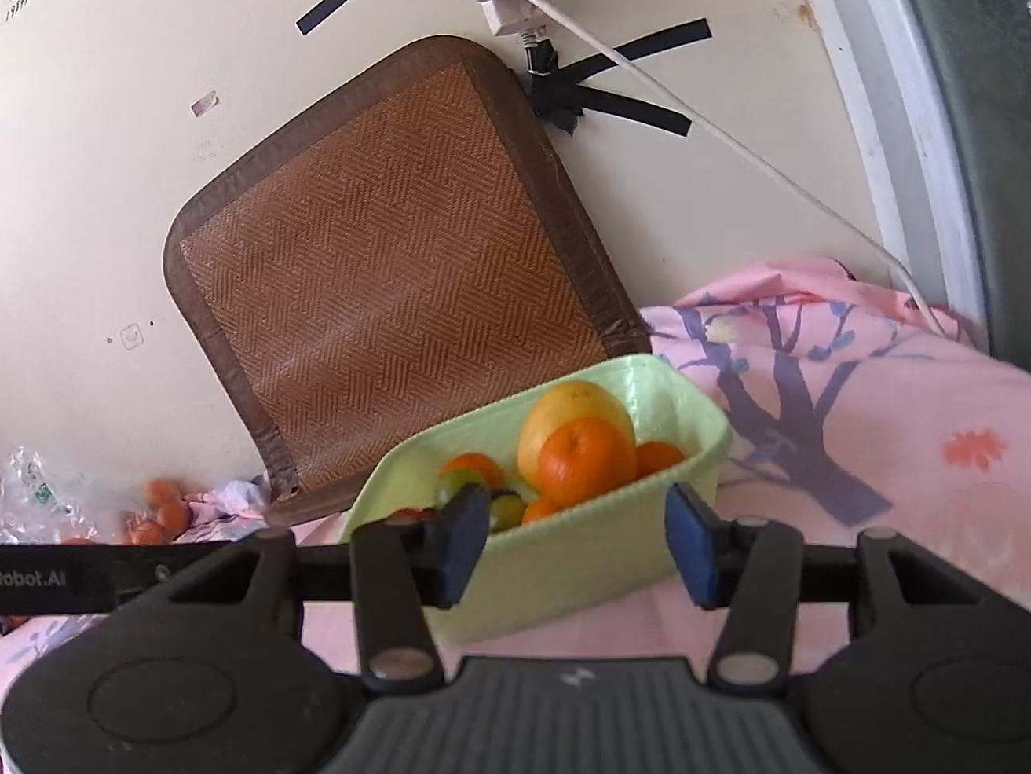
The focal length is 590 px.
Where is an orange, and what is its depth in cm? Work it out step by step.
Position in the image: (585, 457)
Edges: (538, 479), (627, 439)
Apparent size = sqrt((627 - 538)**2 + (479 - 439)**2) = 98 px
Physical size ~ 4.1 cm
Depth = focal length * physical size / apparent size = 590 * 4.1 / 98 = 24.7 cm
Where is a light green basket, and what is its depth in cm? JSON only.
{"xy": [572, 560], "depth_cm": 20.8}
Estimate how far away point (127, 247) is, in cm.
48.7
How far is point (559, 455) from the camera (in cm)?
24.3
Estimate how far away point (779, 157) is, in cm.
47.7
